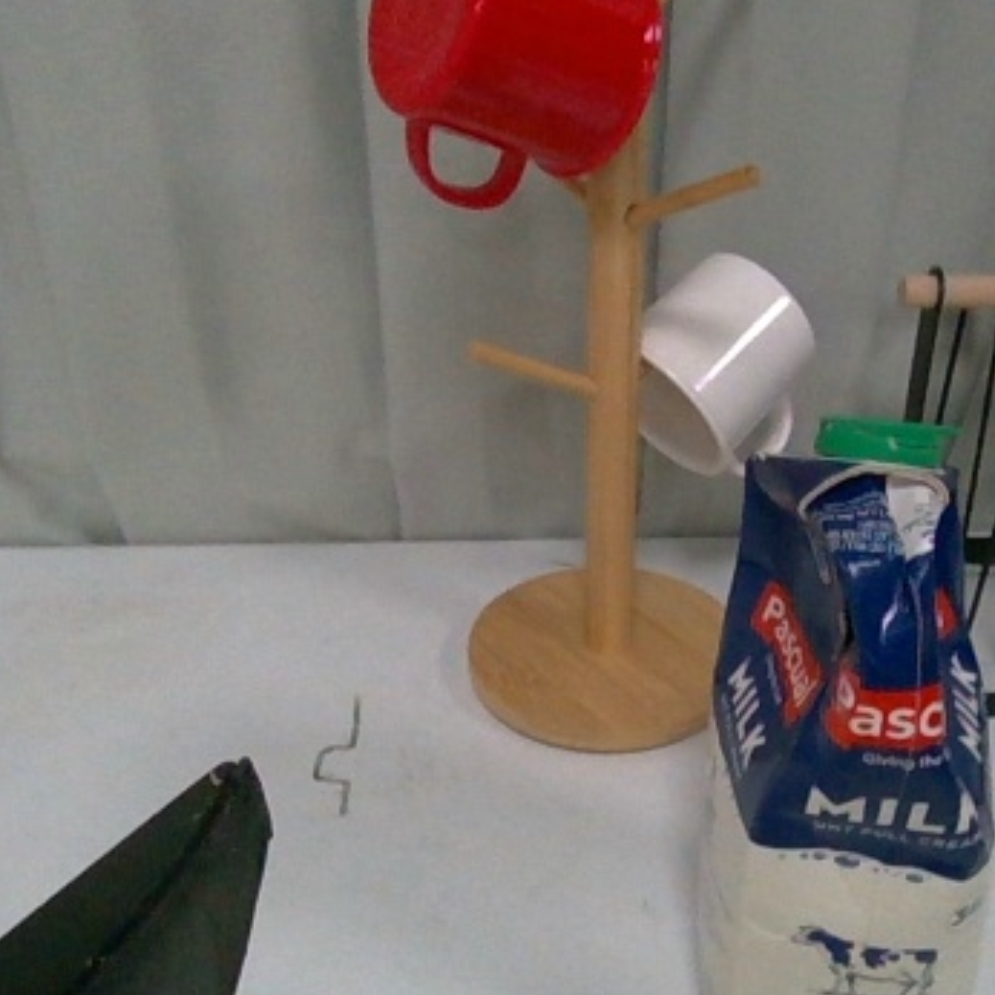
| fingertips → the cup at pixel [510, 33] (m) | 0.28 |
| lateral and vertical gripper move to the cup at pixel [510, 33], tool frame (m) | 0.04 left / 0.03 up |
